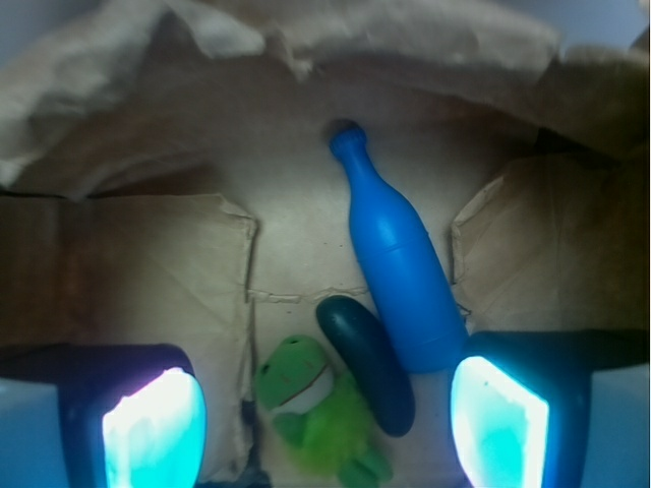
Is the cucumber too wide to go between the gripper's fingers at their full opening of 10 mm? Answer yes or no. yes
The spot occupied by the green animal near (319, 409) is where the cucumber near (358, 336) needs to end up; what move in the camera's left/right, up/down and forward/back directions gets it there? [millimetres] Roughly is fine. left: 17 mm / down: 29 mm / back: 7 mm
